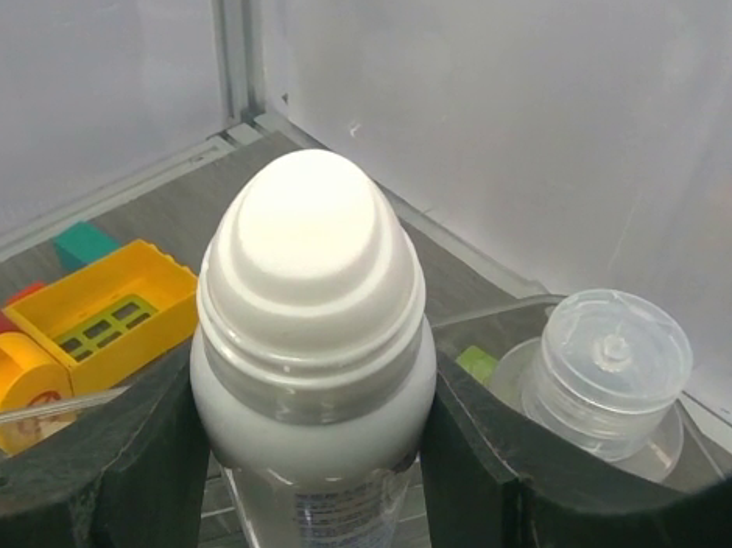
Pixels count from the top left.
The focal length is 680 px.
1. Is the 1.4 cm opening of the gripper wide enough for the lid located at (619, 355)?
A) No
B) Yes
A
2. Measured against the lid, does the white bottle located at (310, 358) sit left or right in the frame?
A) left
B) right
A
